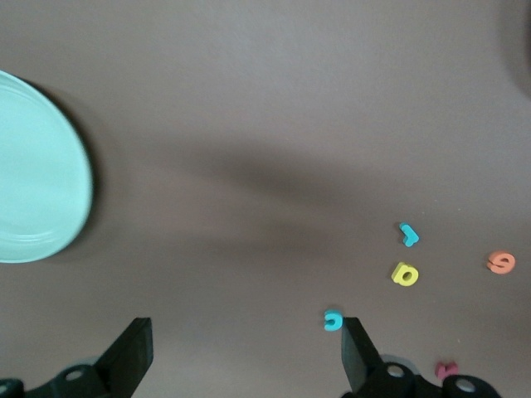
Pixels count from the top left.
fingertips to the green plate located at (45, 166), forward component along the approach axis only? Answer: 171 mm.
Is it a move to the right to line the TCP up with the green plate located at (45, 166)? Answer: No.
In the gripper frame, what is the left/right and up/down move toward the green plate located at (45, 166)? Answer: Left 219 mm, then up 85 mm.
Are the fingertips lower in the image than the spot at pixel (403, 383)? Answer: No.
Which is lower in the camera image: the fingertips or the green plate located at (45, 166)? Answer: The fingertips.
